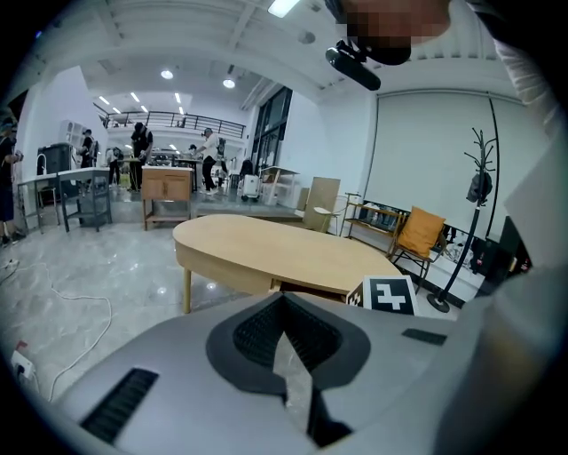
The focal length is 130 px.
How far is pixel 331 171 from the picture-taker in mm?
2130

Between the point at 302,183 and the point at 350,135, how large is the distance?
1.31 meters

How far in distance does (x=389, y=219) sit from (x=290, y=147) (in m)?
2.71

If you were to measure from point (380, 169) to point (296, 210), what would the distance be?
168.0 centimetres

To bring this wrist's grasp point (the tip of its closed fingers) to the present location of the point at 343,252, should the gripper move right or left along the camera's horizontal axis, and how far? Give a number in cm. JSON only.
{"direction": "right", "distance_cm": 25.5}

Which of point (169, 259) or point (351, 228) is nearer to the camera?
point (169, 259)

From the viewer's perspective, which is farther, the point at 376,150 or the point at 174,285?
the point at 376,150

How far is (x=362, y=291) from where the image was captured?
0.15m

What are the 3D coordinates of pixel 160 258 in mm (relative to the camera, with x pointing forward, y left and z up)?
(882, 1018, -260)

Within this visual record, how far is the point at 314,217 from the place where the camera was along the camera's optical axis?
94.90 inches

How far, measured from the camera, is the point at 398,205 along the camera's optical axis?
1447 millimetres

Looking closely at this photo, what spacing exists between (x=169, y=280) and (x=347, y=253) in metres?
1.08

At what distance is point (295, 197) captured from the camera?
9.133ft

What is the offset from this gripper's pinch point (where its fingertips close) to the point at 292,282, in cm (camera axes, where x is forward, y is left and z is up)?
(22.2, -1.8, -8.9)

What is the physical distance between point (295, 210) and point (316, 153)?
3.987 ft

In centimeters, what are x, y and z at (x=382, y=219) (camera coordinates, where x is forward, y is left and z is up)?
(175.2, -151.8, 10.8)

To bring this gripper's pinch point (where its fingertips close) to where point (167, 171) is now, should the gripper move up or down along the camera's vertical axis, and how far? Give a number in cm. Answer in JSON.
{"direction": "up", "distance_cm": 68.3}

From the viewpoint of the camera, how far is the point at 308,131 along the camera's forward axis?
8.292 ft

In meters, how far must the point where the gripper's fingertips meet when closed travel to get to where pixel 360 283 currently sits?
0.11

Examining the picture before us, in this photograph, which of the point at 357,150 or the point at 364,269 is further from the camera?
the point at 357,150

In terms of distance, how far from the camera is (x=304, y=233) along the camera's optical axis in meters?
0.73

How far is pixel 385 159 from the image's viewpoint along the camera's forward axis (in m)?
1.53

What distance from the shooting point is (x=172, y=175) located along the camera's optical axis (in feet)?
4.00

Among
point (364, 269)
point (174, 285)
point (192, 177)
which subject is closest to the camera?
point (364, 269)

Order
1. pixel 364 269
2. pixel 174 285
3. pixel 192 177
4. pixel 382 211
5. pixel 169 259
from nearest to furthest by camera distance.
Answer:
pixel 364 269, pixel 174 285, pixel 169 259, pixel 382 211, pixel 192 177

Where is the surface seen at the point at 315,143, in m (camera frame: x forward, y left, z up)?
(2.388, -0.663, 1.664)

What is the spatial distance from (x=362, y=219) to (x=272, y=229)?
1.71m
